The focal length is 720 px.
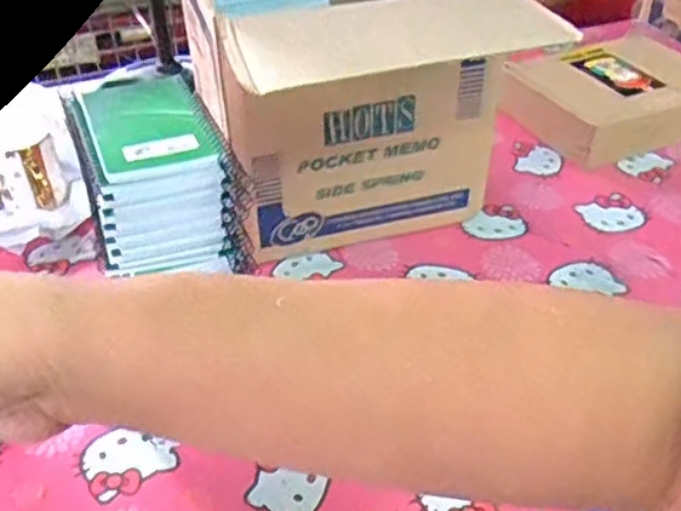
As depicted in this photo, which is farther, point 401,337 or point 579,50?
point 579,50

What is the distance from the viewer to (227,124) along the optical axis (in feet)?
2.342

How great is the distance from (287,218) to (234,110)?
143mm

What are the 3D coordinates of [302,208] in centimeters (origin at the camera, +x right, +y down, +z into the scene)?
(-4.3, -5.2, 80.2)

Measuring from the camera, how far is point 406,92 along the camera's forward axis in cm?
74.8

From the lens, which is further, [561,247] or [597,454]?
[561,247]

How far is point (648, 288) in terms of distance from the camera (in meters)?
0.804

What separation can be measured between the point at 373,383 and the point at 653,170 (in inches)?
33.43

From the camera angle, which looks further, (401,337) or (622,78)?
(622,78)

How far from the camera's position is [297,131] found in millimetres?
740

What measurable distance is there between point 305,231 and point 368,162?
106mm

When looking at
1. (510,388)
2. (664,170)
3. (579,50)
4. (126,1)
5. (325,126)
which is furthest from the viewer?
(126,1)

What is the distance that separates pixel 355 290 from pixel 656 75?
92.7 centimetres

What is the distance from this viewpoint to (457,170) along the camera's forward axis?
0.835 metres

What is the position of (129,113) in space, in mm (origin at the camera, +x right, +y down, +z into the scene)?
(-156, -105, 529)

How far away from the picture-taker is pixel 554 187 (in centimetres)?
93.2

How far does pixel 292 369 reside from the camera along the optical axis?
237mm

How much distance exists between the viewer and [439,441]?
24.7cm

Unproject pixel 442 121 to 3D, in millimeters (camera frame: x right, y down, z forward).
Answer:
(111, -145, 777)

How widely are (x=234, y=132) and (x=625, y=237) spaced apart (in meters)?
0.484

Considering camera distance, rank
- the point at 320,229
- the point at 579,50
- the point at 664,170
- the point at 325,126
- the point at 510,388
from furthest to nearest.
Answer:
the point at 579,50 → the point at 664,170 → the point at 320,229 → the point at 325,126 → the point at 510,388

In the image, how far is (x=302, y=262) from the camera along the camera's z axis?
0.840 metres

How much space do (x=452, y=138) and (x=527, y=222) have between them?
0.167 meters
